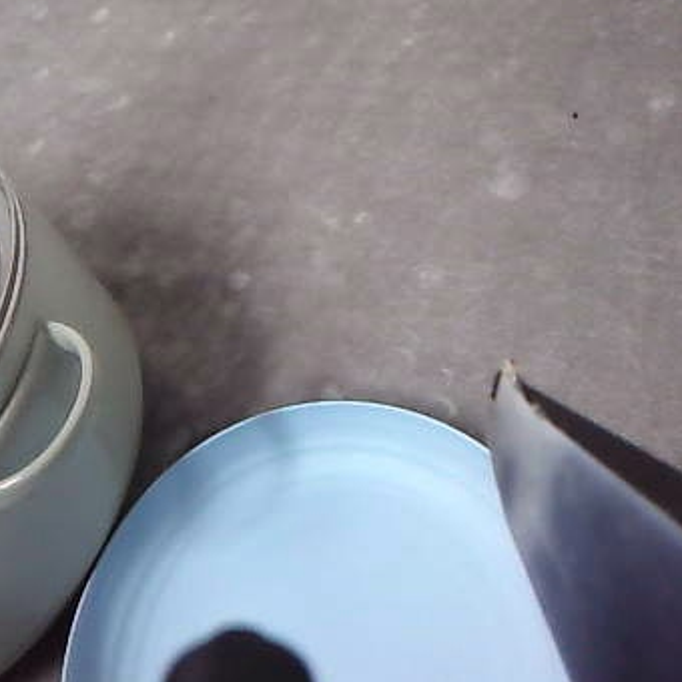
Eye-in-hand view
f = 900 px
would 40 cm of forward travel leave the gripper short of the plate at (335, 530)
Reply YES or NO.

NO.

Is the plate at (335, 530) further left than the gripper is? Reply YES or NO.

NO.

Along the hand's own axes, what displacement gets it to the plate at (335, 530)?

Right: 4.7 cm / down: 18.3 cm / forward: 18.8 cm.

